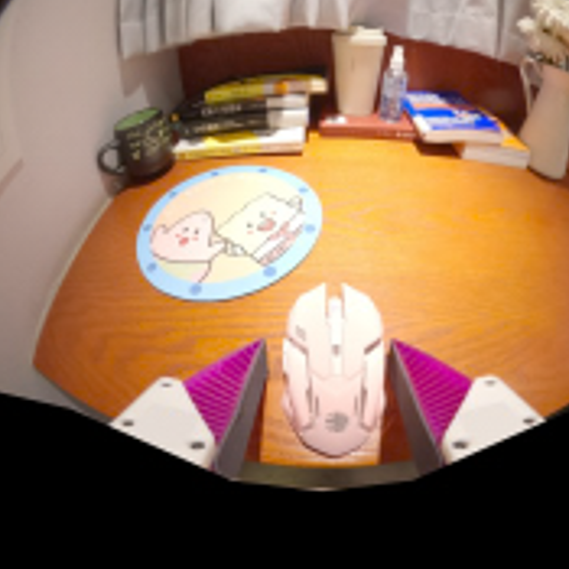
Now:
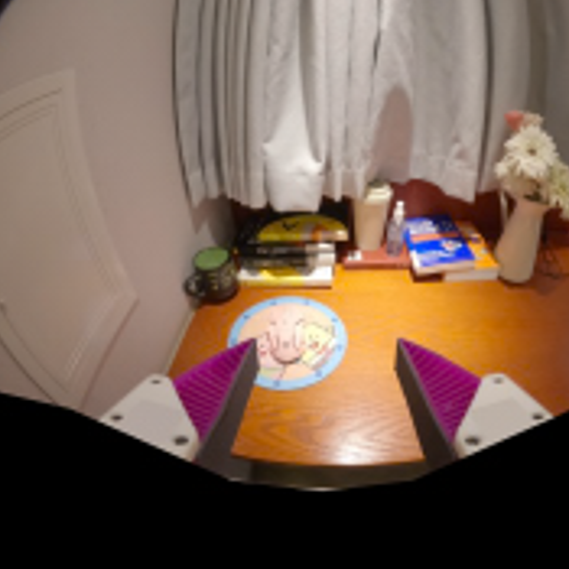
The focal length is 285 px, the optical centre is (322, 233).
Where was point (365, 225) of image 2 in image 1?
[351, 77]
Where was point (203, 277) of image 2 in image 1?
[121, 143]
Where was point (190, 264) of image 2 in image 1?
[110, 132]
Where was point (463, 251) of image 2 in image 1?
[484, 123]
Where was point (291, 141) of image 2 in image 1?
out of view
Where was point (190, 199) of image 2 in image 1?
[120, 51]
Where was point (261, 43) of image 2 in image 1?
out of view
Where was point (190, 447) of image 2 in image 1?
on the gripper
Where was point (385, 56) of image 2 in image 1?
out of view
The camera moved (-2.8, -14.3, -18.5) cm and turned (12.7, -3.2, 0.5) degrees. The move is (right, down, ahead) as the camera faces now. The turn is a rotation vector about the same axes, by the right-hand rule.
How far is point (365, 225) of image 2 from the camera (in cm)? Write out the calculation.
In image 1: (351, 77)
Lens distortion: too large to triangulate
Depth ≈ 64.5 cm
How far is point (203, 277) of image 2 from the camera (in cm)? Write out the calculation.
In image 1: (121, 143)
Lens distortion: too large to triangulate
Depth ≈ 53.8 cm
